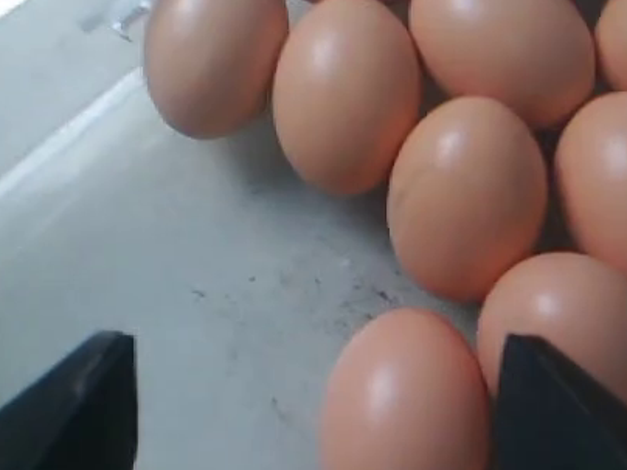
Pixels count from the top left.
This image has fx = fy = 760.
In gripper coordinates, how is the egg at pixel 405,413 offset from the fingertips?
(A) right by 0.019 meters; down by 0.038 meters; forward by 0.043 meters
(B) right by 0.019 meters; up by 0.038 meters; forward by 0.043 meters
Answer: (A)
